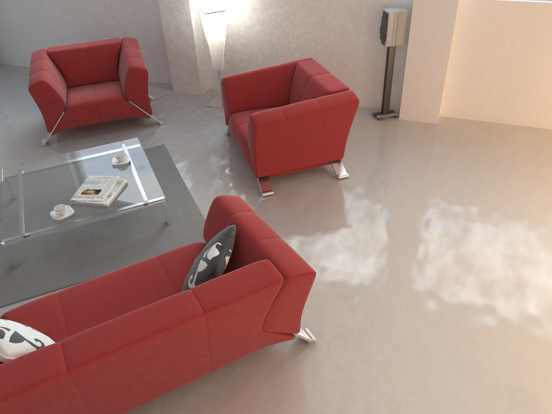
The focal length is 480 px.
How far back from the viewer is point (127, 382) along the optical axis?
220cm

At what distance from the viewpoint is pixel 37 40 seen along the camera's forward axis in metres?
6.69

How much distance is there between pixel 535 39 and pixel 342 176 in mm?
2248

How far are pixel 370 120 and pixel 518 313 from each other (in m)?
2.78

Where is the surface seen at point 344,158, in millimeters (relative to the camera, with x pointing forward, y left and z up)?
(4619, -653, 463)

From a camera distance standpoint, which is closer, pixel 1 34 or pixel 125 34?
pixel 125 34

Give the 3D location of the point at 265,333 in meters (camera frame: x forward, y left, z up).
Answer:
(2.57, 0.06, -0.67)

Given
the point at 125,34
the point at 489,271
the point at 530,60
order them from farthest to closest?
the point at 125,34, the point at 530,60, the point at 489,271

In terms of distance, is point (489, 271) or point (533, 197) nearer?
point (489, 271)

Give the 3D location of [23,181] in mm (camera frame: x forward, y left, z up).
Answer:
(3946, 2054, 205)

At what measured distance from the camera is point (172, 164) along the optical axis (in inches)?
183

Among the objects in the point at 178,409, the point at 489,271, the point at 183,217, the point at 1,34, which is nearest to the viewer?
the point at 178,409

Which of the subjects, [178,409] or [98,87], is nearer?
[178,409]

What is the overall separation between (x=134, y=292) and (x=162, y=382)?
0.59 meters

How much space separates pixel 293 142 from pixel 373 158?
0.94 meters

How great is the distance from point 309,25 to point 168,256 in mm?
3329

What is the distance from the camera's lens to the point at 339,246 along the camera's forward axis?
360 cm

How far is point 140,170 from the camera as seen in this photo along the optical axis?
402 cm

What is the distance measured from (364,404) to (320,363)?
0.34 m

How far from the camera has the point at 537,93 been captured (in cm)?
478

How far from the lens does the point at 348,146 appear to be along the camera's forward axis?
4804mm

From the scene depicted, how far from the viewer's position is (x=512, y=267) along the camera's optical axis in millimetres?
3353

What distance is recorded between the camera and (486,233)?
12.0ft
